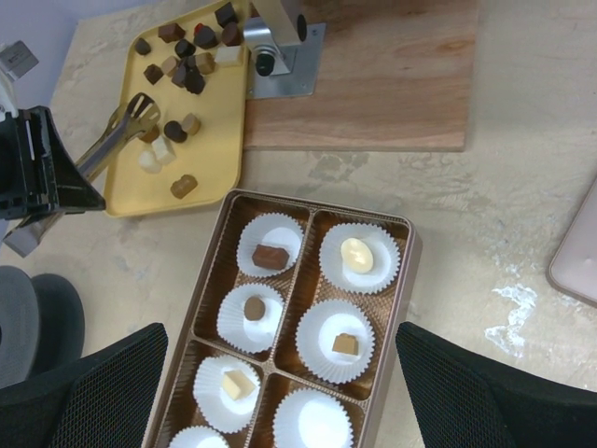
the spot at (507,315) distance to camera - 34.8 cm
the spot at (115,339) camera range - 50.9 cm
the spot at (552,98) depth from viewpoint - 38.3 cm
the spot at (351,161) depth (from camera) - 44.7 cm
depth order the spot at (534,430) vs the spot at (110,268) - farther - The spot at (110,268)
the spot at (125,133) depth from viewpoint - 49.2 cm
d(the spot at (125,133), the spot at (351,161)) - 27.8 cm
